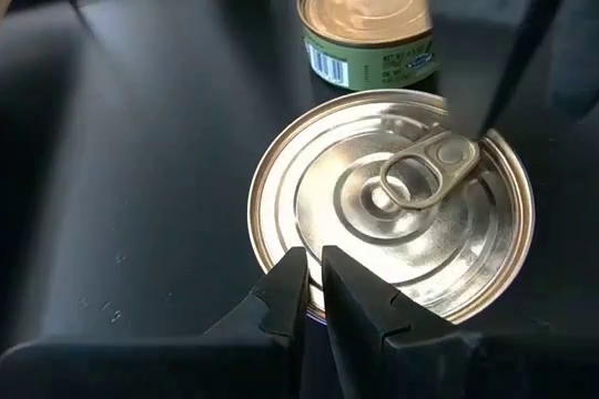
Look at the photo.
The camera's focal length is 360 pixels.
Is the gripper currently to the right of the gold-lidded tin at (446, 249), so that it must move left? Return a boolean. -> false
